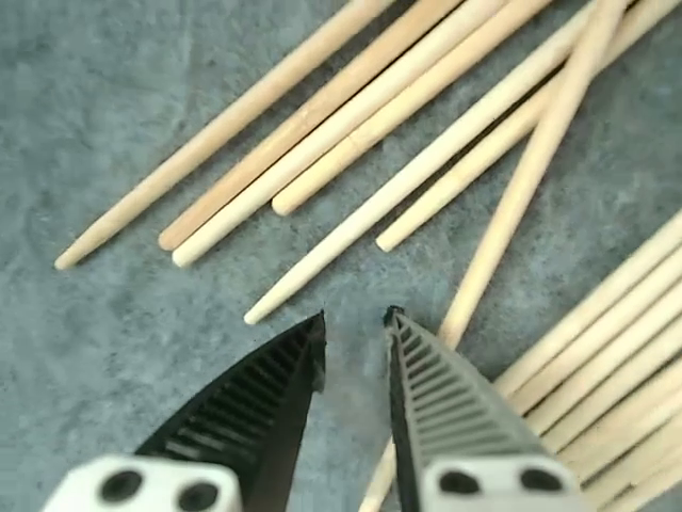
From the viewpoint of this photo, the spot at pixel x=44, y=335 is 6.0 in away.
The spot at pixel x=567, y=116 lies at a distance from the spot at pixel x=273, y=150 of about 2.7 in.
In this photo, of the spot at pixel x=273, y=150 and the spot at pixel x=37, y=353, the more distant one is the spot at pixel x=37, y=353.
